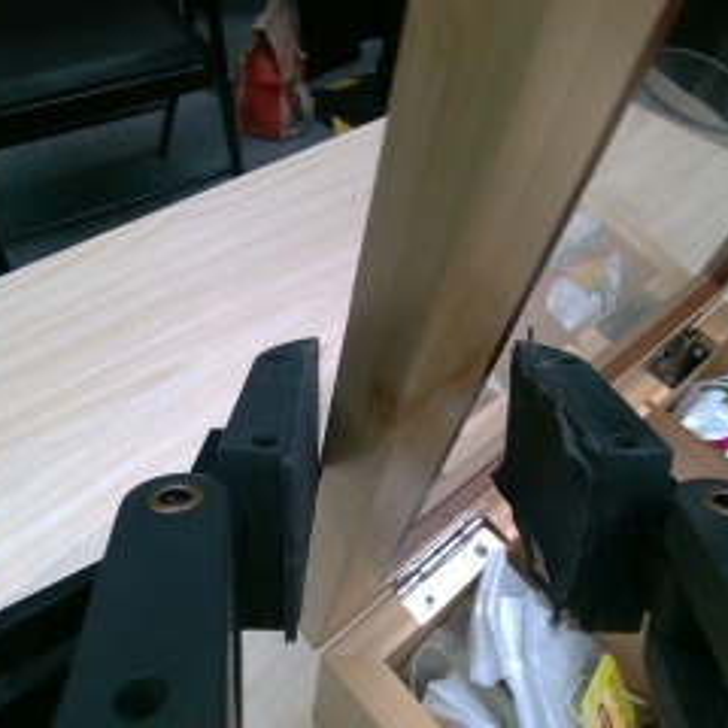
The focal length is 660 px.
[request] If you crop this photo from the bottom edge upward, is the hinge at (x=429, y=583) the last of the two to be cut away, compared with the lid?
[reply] no
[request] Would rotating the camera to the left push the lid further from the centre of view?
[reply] yes
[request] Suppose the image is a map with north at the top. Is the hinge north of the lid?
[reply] no
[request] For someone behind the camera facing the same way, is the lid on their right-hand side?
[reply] yes
